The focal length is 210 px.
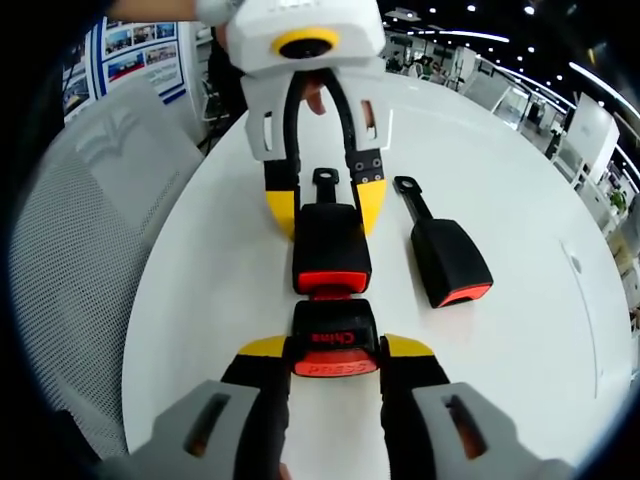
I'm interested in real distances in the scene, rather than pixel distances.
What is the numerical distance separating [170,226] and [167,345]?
0.130 metres

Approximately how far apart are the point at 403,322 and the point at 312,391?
3.10 inches

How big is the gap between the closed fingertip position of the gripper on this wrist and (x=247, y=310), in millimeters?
65

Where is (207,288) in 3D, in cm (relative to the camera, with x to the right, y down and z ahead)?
(-9.6, 3.5, 14.8)

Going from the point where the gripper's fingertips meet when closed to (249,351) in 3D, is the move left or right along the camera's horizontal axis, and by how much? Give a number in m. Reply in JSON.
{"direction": "left", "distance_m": 0.040}

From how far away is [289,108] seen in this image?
0.384 ft

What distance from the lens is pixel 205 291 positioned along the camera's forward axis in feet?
0.481

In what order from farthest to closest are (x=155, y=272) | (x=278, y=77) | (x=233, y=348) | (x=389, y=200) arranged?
(x=389, y=200)
(x=155, y=272)
(x=233, y=348)
(x=278, y=77)

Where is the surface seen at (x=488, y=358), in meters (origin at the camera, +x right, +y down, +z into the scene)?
(0.129, 0.091, 0.114)

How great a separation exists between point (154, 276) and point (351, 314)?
0.181 metres

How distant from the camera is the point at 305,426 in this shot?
0.310 feet

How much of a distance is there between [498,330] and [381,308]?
11.4cm

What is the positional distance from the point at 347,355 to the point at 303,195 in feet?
0.531

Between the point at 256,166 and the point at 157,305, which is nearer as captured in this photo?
the point at 157,305

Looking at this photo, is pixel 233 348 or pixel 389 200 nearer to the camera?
pixel 233 348

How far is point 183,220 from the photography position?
19.1 centimetres

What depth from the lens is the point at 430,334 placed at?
13.1cm

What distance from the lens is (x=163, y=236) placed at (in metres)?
0.178

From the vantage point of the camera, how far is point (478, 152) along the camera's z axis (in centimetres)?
32.9

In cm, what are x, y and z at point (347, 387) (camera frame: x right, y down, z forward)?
(1.3, 9.0, 11.2)

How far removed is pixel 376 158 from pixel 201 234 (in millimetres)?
170

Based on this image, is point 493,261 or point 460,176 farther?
point 460,176

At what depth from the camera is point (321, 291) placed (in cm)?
13.6

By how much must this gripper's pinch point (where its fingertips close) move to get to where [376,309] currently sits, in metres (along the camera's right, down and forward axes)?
(0.031, -0.016, 0.018)

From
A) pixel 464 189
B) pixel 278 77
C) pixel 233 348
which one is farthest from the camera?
pixel 464 189

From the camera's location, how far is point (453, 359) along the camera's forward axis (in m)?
0.118

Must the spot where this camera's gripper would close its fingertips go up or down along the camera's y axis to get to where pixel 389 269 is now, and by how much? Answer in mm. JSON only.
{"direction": "up", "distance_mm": 42}
